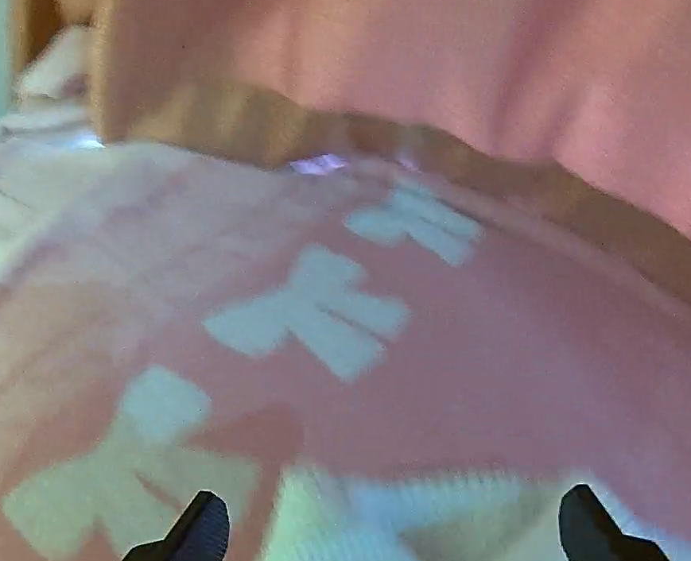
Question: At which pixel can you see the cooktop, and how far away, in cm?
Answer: No cooktop visible

